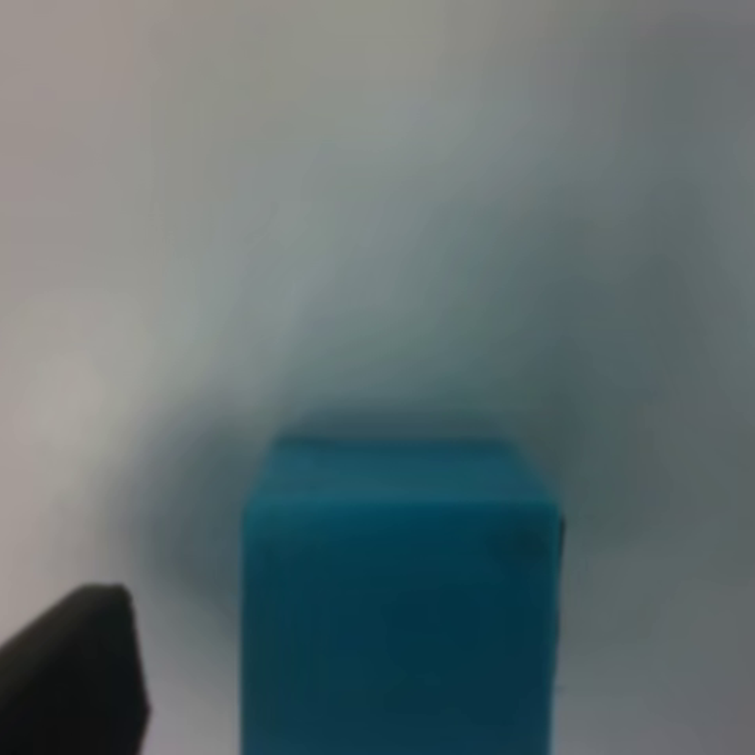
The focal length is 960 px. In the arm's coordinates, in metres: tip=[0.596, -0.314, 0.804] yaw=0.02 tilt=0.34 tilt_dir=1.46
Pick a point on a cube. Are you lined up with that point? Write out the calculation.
Cube: pixel (397, 606)
Spot straight below the gripper: (458, 617)
Offset right in the image: about -0.008 m
Offset up in the image: about 0.003 m
Image right, in the arm's axes = (cos(yaw), sin(yaw)) = (cos(0.02), sin(0.02)) = (1.000, 0.020)
Image up, in the arm's axes = (-sin(yaw), cos(yaw)) = (-0.020, 1.000)
Move = offset right * image right + offset up * image up = -0.008 * (1.000, 0.020) + 0.003 * (-0.020, 1.000) = (-0.008, 0.003) m
New position = tip + move = (0.596, -0.314) + (-0.008, 0.003) = (0.588, -0.311) m
Distance to move = sqrt((-0.008)^2 + 0.003^2) = 0.009 m
Lined up (within 0.02 m)? 0.009 < 0.02, so yes
